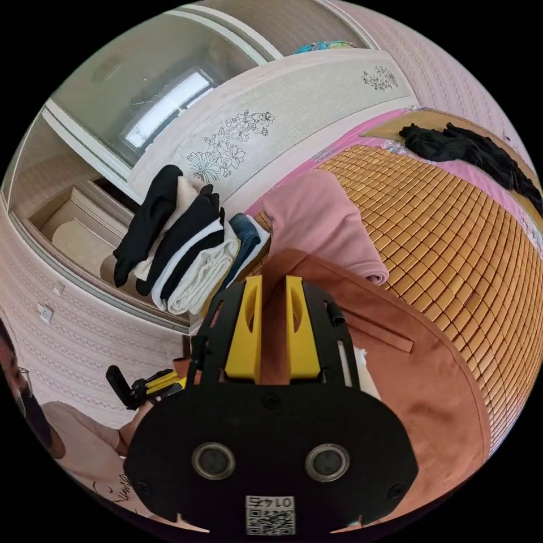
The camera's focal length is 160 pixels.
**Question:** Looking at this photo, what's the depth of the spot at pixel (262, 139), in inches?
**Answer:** The spot at pixel (262, 139) is at a depth of 20.3 in.

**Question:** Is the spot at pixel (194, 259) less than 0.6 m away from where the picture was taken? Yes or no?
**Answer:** yes

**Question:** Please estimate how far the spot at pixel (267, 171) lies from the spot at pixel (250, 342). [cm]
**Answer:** Taking depth into account, the spot at pixel (267, 171) and the spot at pixel (250, 342) are 72.1 cm apart.

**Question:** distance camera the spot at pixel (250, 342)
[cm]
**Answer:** The spot at pixel (250, 342) lies at roughly 7.0 cm from the camera.

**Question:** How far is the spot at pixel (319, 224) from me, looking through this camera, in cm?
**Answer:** Seen from the camera, the spot at pixel (319, 224) lies at a depth of 30.2 cm.

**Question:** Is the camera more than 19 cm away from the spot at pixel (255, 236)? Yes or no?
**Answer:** yes

